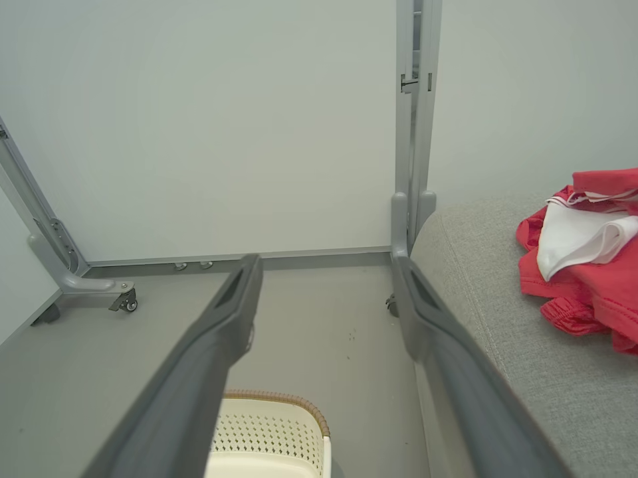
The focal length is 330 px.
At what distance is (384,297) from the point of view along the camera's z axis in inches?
32.74

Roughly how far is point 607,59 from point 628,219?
587mm

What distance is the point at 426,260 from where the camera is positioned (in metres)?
0.489

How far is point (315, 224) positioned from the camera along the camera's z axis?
0.870 metres

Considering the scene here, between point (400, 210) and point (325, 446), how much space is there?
566mm

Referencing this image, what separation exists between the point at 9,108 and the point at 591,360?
1.156 metres

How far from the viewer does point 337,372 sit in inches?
26.37

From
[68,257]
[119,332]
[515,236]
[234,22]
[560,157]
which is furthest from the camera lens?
[68,257]

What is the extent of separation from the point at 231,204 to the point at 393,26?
545mm

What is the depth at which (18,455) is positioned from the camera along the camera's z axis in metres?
0.590

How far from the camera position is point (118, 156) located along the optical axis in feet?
2.613

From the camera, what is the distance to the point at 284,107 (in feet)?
2.350

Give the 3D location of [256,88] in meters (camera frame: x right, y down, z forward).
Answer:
(-0.136, -0.326, 0.698)

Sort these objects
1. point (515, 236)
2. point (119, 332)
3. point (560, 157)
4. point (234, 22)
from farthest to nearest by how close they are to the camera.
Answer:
point (119, 332) > point (560, 157) > point (234, 22) > point (515, 236)

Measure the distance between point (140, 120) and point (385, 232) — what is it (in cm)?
66.0

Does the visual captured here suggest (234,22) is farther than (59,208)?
No

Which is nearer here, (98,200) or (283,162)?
(283,162)

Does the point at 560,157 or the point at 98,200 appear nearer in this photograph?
the point at 560,157

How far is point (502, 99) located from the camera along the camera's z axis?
67.6cm

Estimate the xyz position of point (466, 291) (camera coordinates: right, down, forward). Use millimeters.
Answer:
(169, 60, 375)

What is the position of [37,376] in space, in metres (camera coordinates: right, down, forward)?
(-0.673, 0.329, 0.745)

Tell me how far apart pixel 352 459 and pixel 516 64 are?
796 millimetres

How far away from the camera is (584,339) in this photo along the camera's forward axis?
0.893 feet
